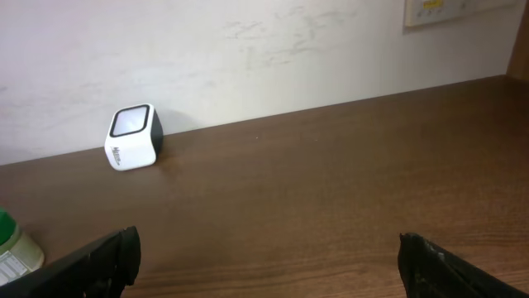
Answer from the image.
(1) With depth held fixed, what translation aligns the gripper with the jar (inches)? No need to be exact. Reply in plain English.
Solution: The move is 11 in left and 7 in down.
